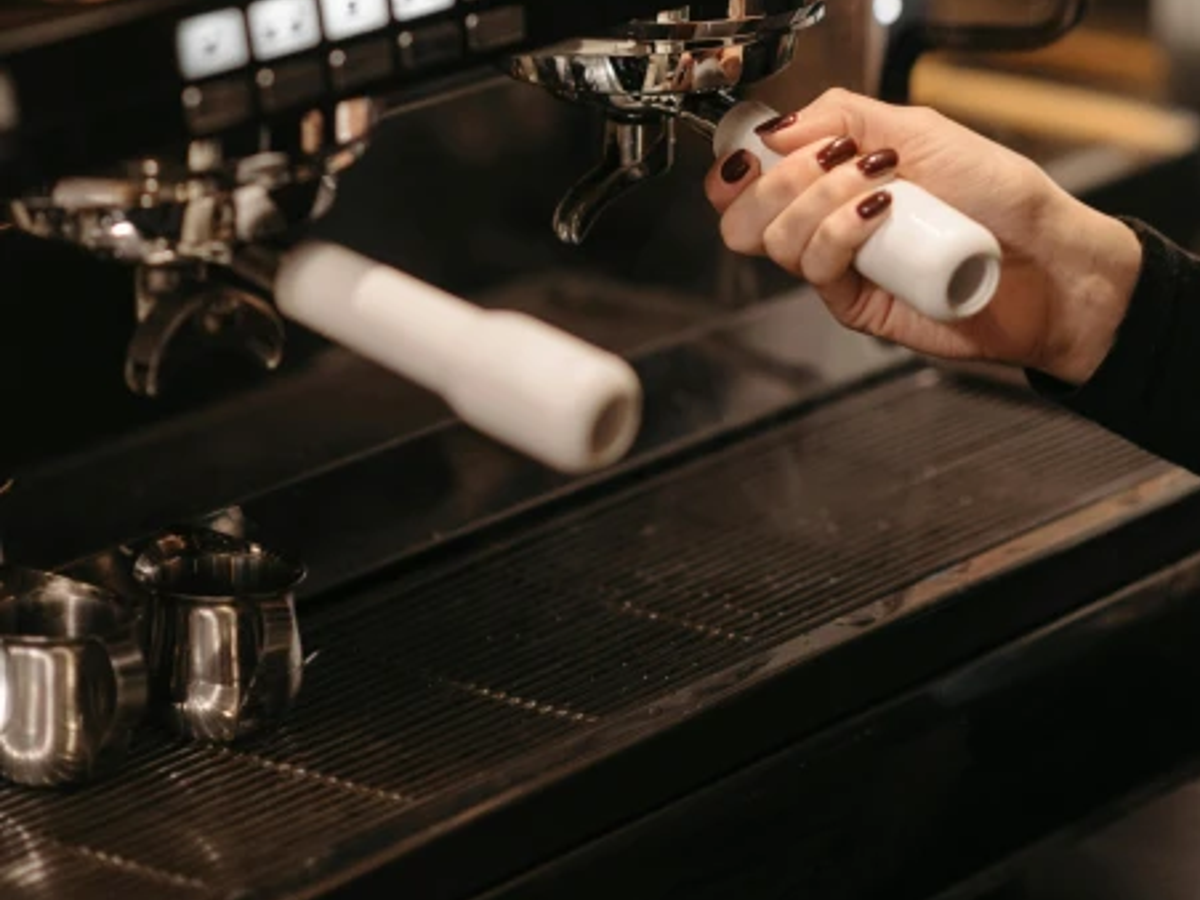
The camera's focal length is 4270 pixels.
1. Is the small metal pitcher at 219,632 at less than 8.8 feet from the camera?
yes
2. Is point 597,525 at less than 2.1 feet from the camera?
no
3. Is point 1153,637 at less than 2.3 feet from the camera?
no
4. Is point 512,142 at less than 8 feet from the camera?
yes
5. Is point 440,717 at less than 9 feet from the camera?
yes
